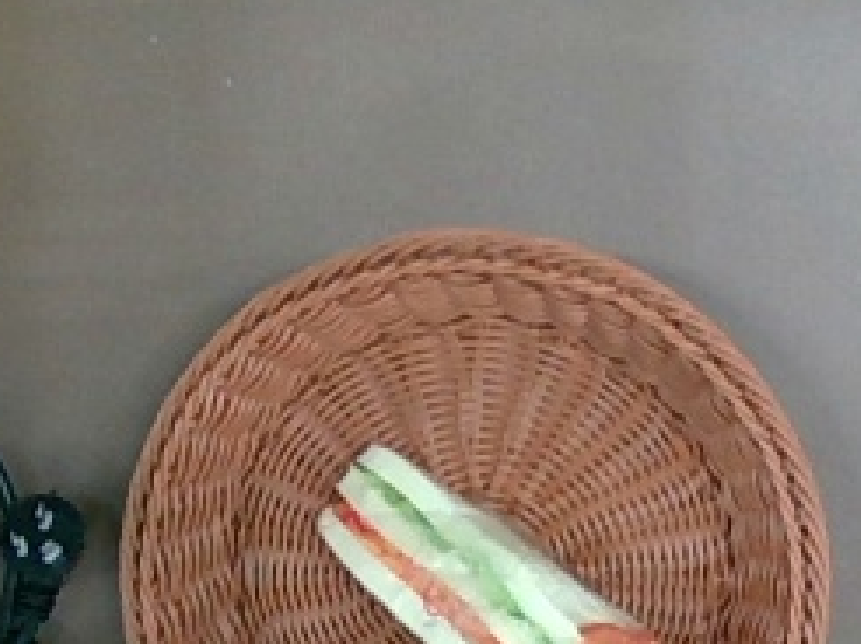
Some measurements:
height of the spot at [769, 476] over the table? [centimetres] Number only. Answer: 5.5
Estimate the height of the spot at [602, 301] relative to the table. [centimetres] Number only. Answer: 5.4
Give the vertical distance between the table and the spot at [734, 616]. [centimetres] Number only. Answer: 2.0
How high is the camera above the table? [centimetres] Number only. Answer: 59.8
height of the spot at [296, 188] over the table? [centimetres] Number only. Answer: 0.0
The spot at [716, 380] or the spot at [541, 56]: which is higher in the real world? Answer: spot at [716, 380]
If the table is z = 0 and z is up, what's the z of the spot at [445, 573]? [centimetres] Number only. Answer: 8.6
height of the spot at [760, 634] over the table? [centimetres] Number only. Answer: 3.6
